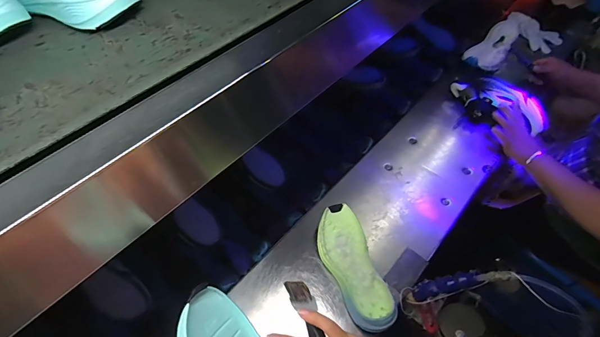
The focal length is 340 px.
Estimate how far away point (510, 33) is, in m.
0.968
